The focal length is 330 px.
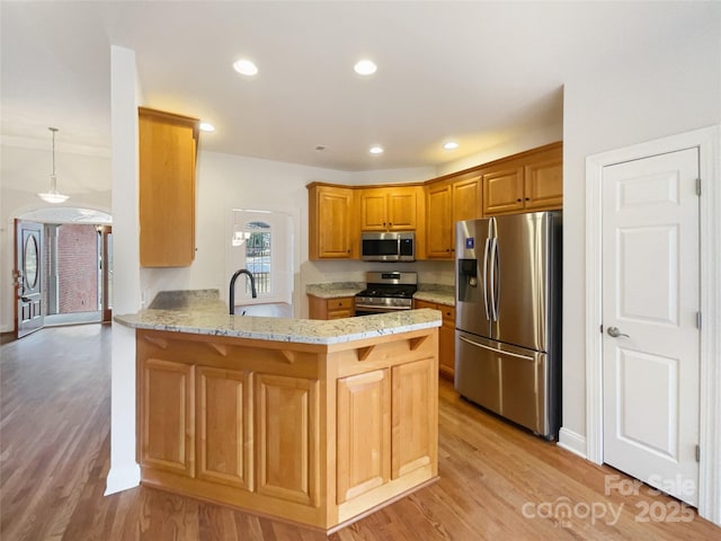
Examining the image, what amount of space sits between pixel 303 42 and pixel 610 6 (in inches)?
63.8

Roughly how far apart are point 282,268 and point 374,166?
6.35ft

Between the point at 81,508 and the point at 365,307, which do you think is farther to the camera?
the point at 365,307

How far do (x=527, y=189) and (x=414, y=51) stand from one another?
1.70 meters

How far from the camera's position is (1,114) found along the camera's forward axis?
138 inches

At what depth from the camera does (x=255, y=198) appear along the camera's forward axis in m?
4.34

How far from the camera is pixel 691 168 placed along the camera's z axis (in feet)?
5.91

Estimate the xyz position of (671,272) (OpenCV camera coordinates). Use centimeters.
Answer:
(177, 1, 188)

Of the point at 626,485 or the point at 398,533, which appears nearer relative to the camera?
the point at 398,533

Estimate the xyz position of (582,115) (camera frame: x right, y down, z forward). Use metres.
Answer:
(1.55, -1.08, 2.30)

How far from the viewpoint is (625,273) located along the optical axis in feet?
6.88

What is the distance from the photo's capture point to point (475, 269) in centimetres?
304

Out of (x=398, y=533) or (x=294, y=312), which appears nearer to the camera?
(x=398, y=533)

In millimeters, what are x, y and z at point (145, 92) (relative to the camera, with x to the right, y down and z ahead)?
(-1642, -1358, 2535)

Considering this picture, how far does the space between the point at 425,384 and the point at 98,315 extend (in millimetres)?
8828

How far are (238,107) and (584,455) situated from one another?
376 centimetres

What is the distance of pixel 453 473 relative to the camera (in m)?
2.12

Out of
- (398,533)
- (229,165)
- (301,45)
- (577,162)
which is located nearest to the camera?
(398,533)

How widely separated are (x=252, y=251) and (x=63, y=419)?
2.43 metres

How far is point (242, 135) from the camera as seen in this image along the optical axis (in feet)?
11.5

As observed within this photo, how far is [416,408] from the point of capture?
1.93 m

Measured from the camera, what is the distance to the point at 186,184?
246cm

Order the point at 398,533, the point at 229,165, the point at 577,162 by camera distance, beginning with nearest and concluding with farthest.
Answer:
the point at 398,533 < the point at 577,162 < the point at 229,165
